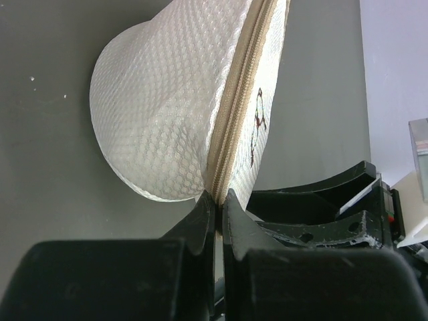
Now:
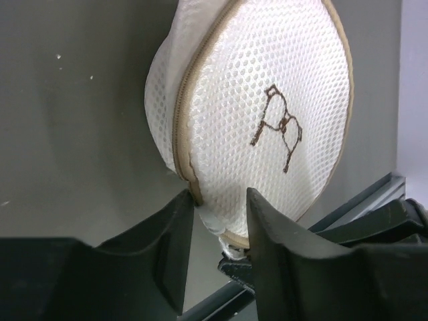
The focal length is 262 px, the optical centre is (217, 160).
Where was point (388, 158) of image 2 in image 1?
[362, 157]
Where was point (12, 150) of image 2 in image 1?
out of view
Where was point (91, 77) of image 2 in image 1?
[64, 96]
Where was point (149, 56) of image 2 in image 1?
hidden
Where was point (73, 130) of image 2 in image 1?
[50, 146]
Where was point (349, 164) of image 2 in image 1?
[324, 164]
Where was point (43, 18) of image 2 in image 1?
[15, 44]
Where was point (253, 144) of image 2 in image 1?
moved
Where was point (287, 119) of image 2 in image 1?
moved
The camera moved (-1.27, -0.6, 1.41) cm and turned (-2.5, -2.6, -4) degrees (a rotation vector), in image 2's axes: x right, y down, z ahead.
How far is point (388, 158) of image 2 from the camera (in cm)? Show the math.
Same point in image 1: (362, 157)
Lens distortion: small
Without the rotation = (362, 157) rotated by (2.5, 2.6, 4) degrees = (378, 156)
Disparity in x = 378 - 388 = -10 px
Pixels from centre = 378 - 217 = 161 px
Depth = (focal length × move right - pixels from centre × move ahead) / disparity = (262 × (-1.27) - 161 × 1.41) / (-10) = (-332.74 - 227.01) / (-10) = -559.75 / (-10) = 56.0 cm
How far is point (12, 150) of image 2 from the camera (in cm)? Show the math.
Same point in image 1: out of view, so can't triangulate
Estimated depth ≈ 14.9 cm
